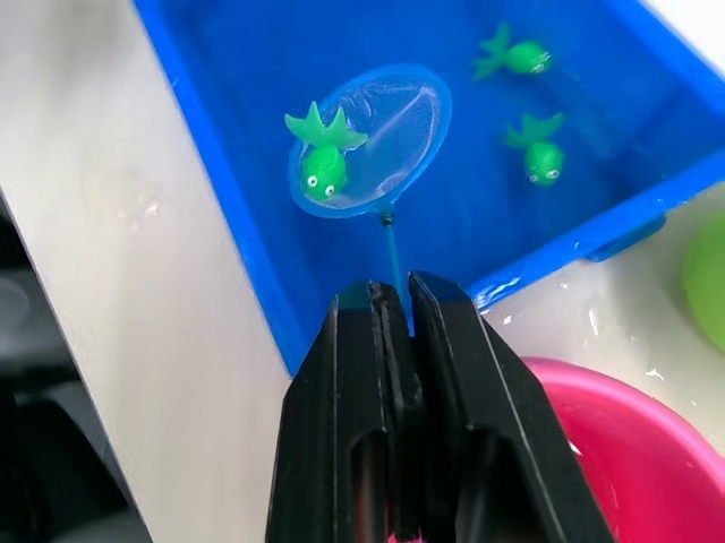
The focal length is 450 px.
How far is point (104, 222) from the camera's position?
11.23 inches

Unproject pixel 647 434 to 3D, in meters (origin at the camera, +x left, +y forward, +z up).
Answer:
(-0.090, 0.137, -0.052)

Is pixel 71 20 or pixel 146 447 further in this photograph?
pixel 71 20

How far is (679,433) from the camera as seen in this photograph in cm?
12.8

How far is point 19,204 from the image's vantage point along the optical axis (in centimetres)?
30.1

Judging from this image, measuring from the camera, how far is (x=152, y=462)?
233mm

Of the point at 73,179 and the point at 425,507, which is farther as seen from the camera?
the point at 73,179

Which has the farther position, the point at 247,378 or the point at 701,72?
the point at 247,378

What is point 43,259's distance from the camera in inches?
11.17

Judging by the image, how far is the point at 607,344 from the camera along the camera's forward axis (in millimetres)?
209

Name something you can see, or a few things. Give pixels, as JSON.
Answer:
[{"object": "net", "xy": [368, 140]}]

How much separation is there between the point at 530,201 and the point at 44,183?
12.52 inches

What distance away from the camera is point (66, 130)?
12.43 inches

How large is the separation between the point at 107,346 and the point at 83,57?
0.769 feet

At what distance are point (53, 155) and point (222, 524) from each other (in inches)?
10.76

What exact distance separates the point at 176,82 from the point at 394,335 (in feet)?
0.67

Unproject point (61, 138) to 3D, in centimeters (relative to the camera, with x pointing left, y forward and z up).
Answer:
(21.7, 31.4, 9.5)

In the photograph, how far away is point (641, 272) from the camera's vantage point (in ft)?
0.71
